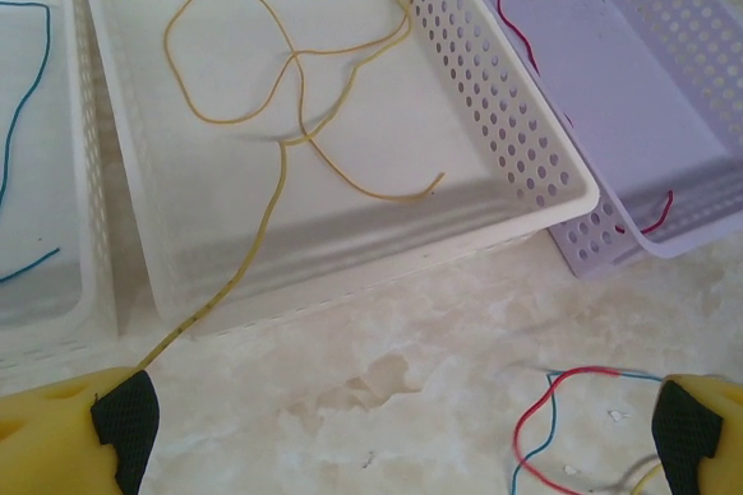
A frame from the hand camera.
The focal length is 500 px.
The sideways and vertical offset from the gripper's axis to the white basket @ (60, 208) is 209 mm to the left and 58 mm down.
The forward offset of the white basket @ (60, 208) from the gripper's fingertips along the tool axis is 202 mm.
